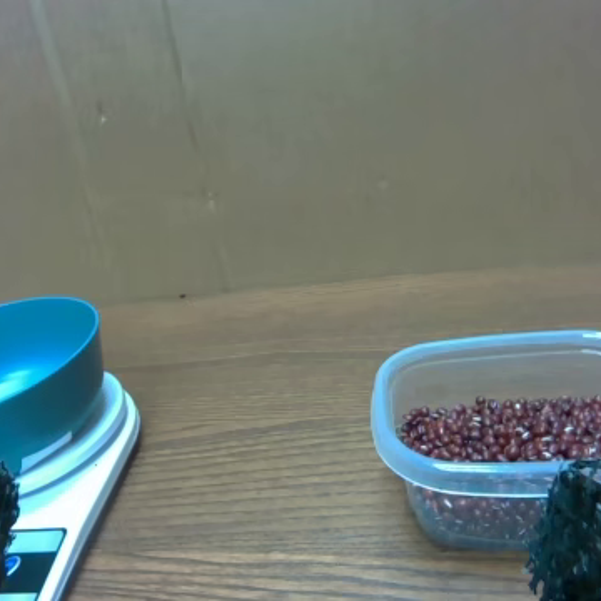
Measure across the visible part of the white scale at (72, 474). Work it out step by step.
Physical size ≈ 5.7 cm
Edge pixels: (22, 471), (100, 510)
Size in pixels = √((100 − 22)² + (510 − 471)²) = 87 px
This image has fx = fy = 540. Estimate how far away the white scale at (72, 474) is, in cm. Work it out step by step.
Depth = focal length × physical size ÷ size in pixels = 540 × 5.7 ÷ 87 = 35.4 cm
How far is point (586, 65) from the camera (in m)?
0.499
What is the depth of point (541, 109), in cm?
52.1
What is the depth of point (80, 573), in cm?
31.6
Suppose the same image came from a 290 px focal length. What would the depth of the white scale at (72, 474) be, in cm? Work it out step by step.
Depth = focal length × physical size ÷ size in pixels = 290 × 5.7 ÷ 87 = 19.0 cm
